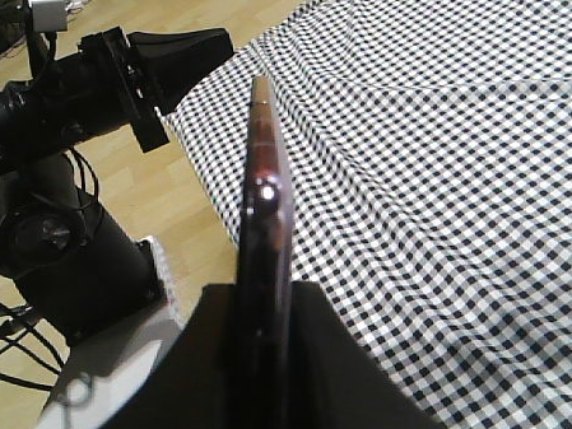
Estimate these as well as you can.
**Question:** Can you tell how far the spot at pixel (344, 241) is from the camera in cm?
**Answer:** 90.4

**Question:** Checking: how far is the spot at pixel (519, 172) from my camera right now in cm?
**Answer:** 88.4

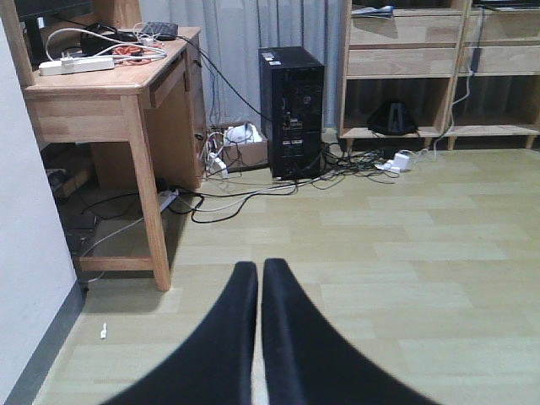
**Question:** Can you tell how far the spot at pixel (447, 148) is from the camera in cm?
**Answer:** 250.2

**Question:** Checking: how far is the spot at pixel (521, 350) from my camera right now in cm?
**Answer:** 120.2

